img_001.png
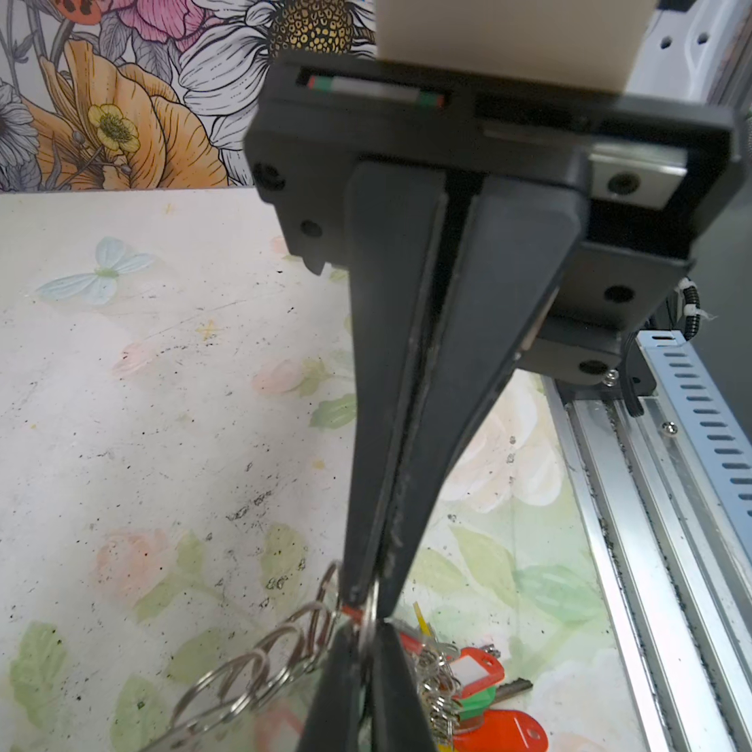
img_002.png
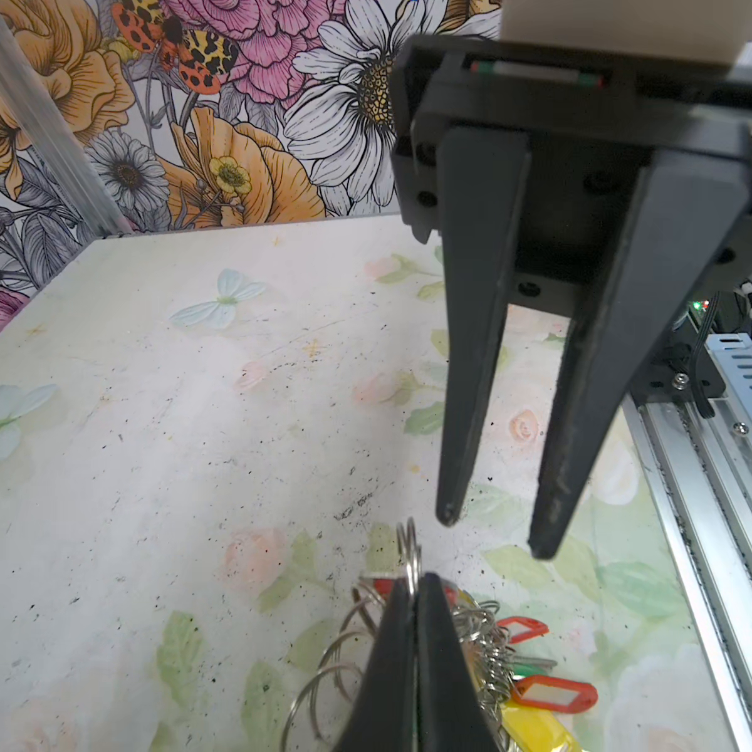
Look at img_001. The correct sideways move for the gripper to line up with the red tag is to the right.
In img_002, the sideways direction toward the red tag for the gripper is right.
